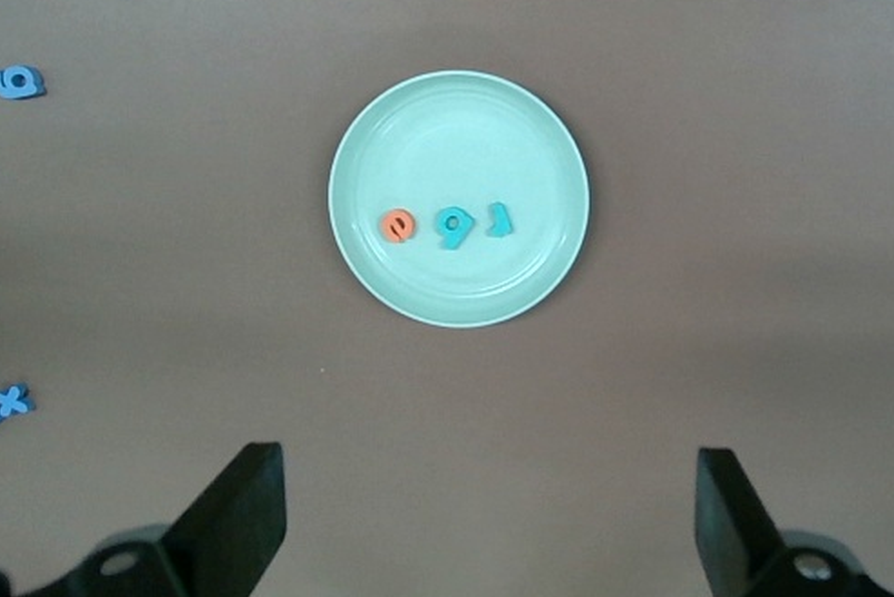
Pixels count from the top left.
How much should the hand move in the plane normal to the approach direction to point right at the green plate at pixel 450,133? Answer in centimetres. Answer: 5.8 to the left, 7.2 up
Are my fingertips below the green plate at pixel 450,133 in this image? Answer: yes
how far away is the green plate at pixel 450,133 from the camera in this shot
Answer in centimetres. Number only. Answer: 54.8
